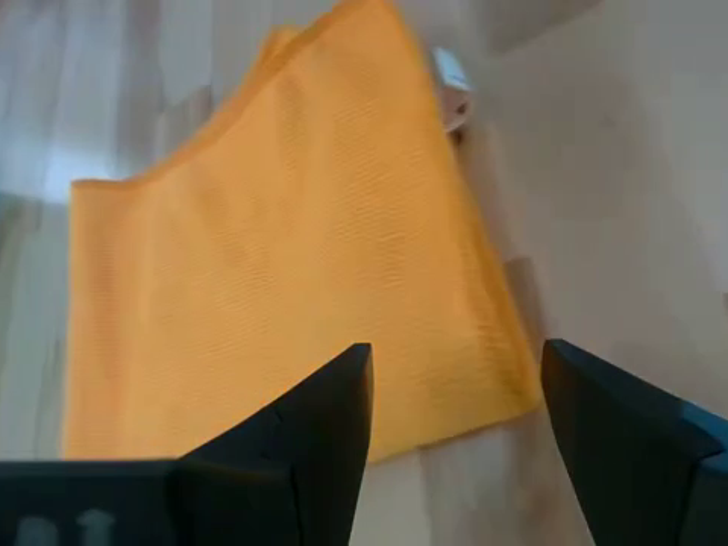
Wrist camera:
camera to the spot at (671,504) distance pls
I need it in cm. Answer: 5.8 cm
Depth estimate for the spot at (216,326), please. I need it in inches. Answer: 7.8 in
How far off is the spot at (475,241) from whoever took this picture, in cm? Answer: 14.6 cm
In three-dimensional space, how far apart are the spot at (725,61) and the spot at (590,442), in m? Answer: 0.113 m
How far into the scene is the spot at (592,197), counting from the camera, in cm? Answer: 13.5 cm
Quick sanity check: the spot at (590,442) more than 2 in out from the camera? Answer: yes
